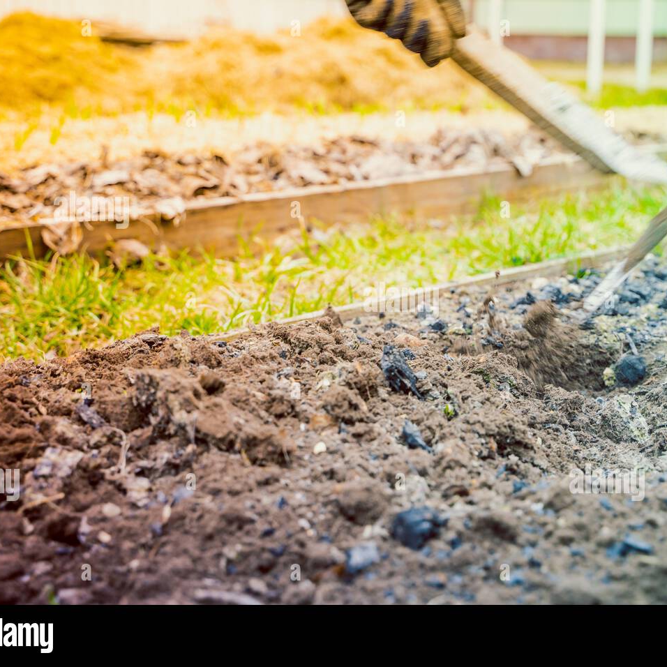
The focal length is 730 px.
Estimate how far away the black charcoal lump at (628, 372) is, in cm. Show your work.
Opposite edges: (613, 369), (646, 369)
Physical size: about 12.4 cm
Size in the image = 646 - 613 = 33 px
Distance from the camera = focal length * physical size / size in the image = 730 * 12.4 / 33 = 274.3 cm
